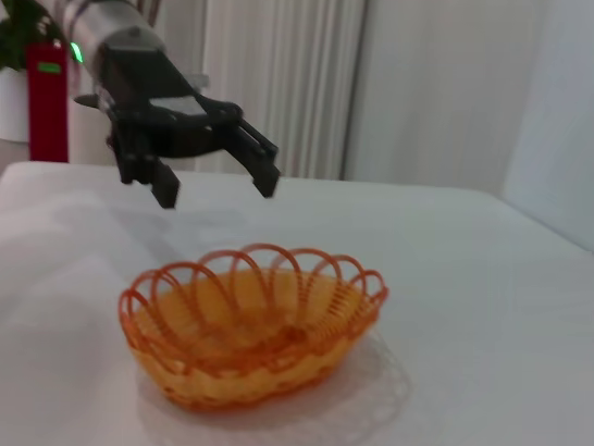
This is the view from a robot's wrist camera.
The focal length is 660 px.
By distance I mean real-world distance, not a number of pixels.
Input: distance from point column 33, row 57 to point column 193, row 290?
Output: 234.3cm.
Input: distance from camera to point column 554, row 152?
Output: 76.5cm.
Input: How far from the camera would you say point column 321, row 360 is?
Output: 35.8cm.
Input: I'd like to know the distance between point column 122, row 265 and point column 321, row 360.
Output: 21.0cm.
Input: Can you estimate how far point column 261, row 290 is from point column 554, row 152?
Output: 48.2cm.
